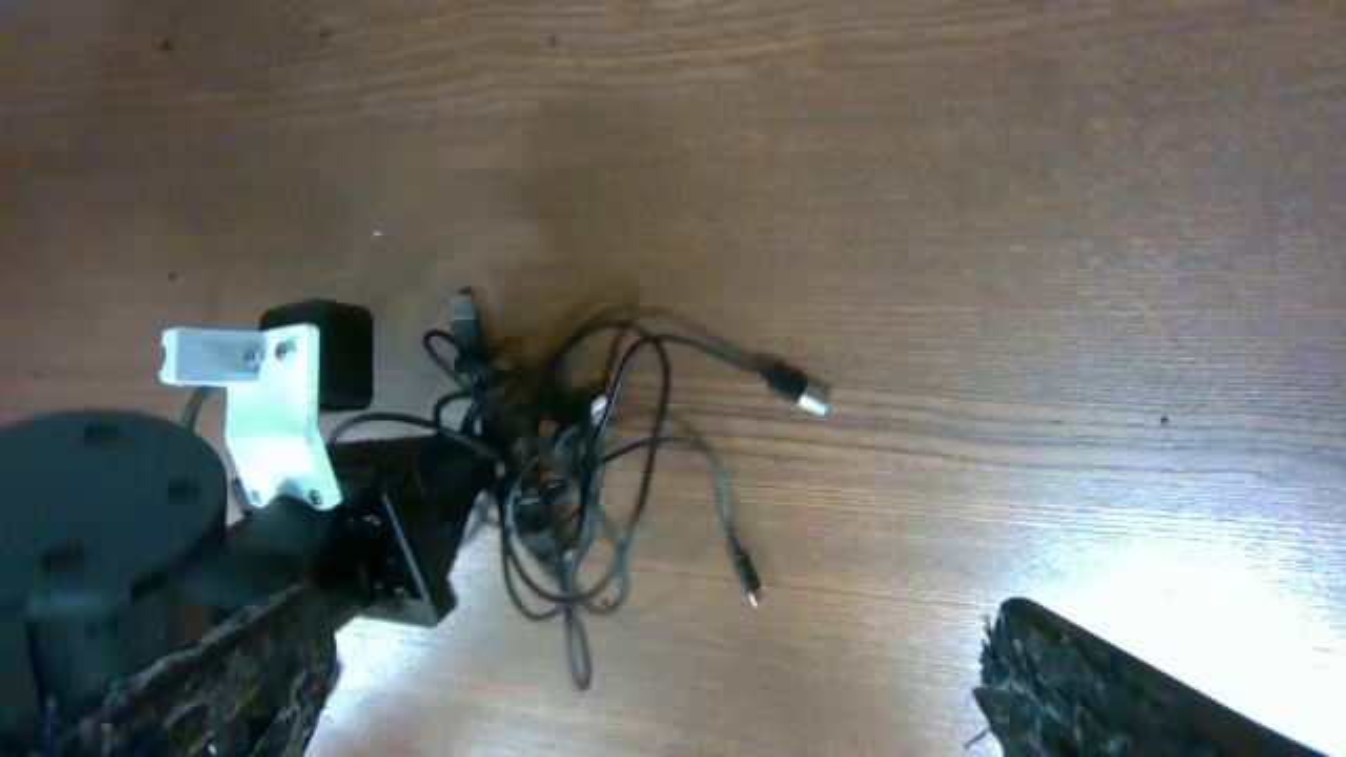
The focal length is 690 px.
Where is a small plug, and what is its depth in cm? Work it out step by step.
Pixel: (791, 385)
Endpoints: (766, 368), (827, 405)
Size in pixels = sqrt((827 - 766)^2 + (405 - 368)^2) = 71 px
Actual size: about 3.3 cm
Distance = focal length * actual size / size in pixels = 690 * 3.3 / 71 = 32.1 cm
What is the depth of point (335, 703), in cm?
44.5
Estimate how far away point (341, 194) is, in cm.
35.8
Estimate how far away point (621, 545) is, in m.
0.361
